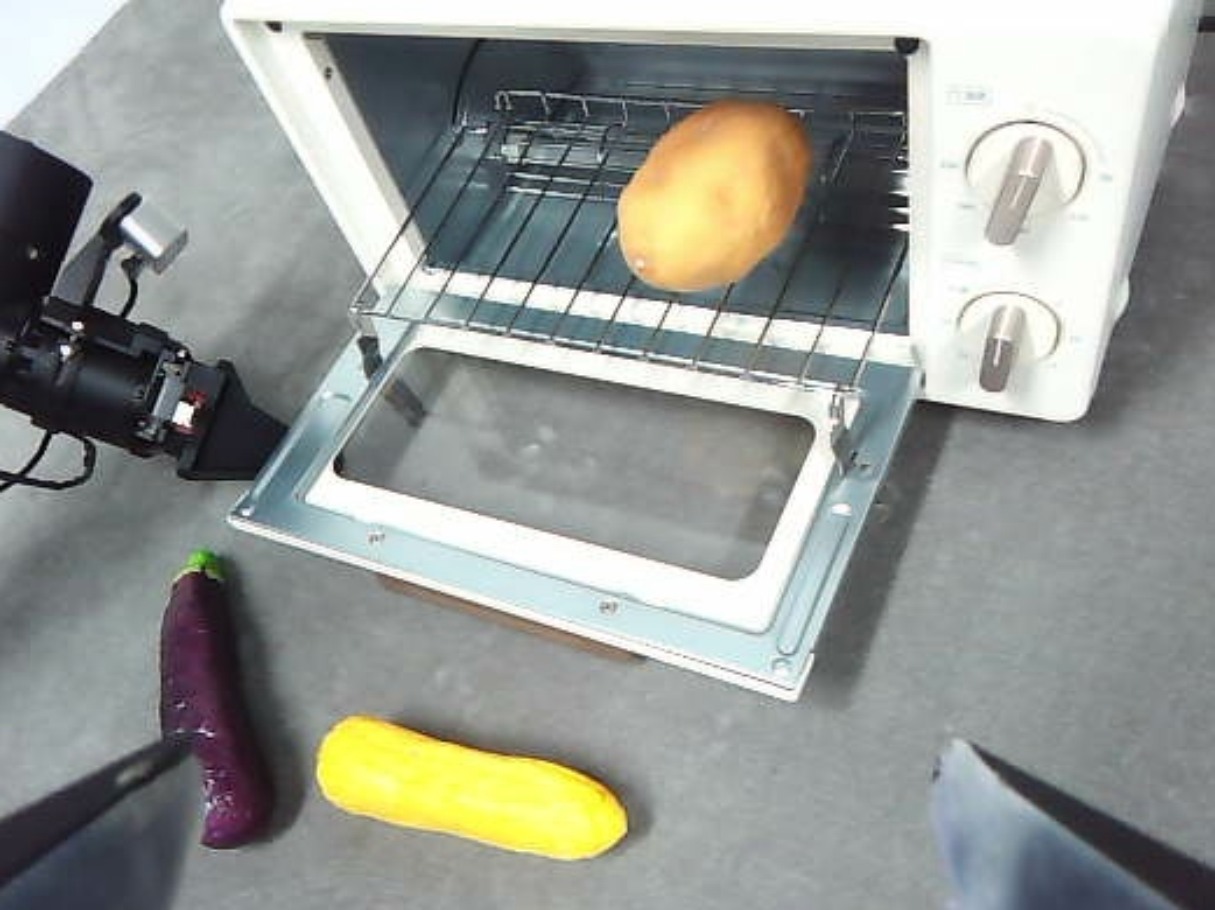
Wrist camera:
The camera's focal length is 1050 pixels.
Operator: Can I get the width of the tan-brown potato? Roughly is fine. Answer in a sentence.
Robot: To grasp the tan-brown potato, the gripper must open about 6 centimeters.
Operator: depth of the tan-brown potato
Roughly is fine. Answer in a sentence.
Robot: Relative to the camera, the tan-brown potato sits at a depth of 41 centimeters.
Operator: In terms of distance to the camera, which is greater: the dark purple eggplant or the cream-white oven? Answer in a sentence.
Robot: From the camera's viewpoint, the farther of the dark purple eggplant and the cream-white oven is the dark purple eggplant.
